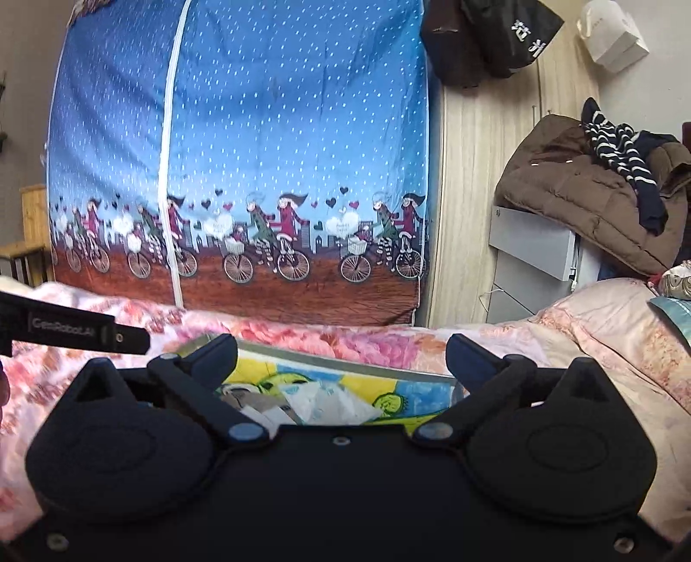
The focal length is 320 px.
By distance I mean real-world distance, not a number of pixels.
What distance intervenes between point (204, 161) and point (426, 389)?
2.806 ft

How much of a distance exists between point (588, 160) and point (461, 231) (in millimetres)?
478

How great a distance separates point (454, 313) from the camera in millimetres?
1054

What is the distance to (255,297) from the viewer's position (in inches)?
38.61

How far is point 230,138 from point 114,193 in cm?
45.8

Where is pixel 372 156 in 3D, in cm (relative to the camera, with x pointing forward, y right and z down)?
(91.3, 8.4, -31.9)

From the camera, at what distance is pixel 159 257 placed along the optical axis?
92.9 cm

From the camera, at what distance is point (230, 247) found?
930mm

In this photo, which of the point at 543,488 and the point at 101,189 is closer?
the point at 543,488

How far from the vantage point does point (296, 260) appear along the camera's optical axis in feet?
3.141

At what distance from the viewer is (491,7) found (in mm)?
557

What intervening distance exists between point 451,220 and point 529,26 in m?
0.662

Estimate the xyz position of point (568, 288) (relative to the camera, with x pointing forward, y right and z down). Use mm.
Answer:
(584, 497, 56)

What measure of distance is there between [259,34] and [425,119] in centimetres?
58.5

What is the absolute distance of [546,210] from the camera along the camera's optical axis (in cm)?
60.6

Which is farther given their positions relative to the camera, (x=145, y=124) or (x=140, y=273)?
(x=140, y=273)

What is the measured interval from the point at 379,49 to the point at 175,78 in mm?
646

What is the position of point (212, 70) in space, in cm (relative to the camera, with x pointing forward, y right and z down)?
(79.0, -40.1, -59.0)

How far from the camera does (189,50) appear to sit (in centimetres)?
76.2

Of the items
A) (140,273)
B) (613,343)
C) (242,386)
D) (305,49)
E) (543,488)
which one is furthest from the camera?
(140,273)

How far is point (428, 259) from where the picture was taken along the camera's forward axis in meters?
1.018

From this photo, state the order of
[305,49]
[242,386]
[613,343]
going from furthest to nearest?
[305,49] → [613,343] → [242,386]

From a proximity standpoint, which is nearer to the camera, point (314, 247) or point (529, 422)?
point (529, 422)
